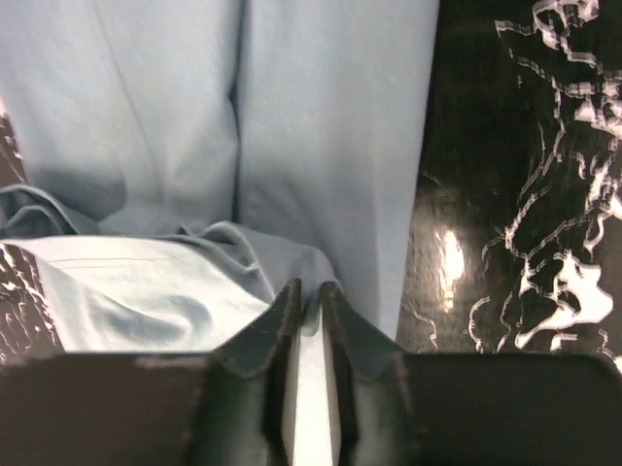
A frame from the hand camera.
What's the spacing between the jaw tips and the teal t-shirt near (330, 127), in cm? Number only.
7.8

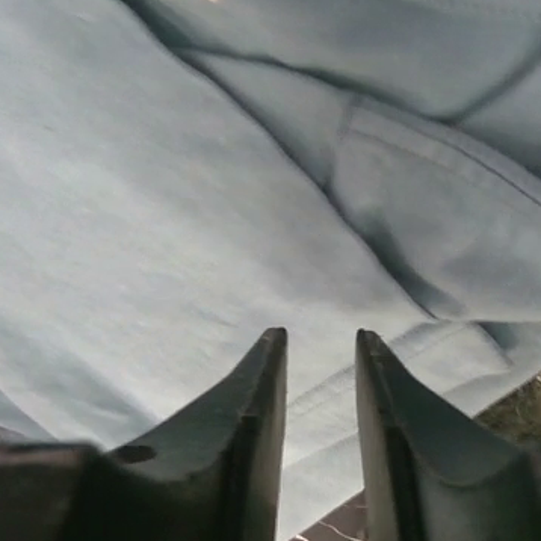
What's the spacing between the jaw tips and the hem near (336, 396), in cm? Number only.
6.8

